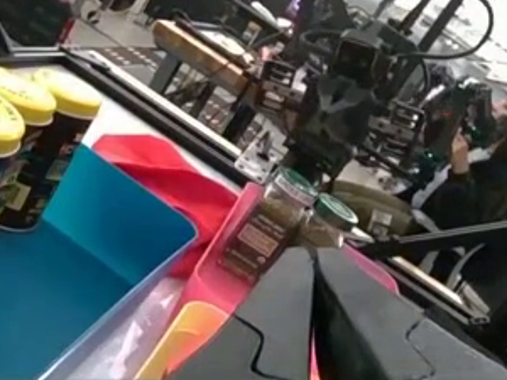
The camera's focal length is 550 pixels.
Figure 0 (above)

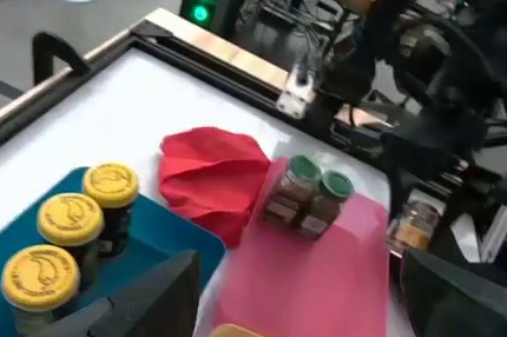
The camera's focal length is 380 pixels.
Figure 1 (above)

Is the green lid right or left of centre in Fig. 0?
Right.
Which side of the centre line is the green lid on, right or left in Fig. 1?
Right.
